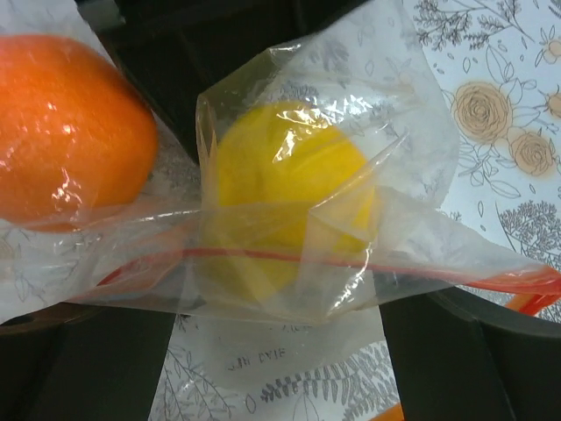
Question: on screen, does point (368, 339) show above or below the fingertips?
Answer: below

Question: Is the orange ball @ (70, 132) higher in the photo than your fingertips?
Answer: yes

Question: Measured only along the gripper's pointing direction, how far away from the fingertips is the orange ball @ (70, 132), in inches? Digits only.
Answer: 0.5

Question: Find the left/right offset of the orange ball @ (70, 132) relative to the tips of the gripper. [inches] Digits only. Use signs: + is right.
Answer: -2.7

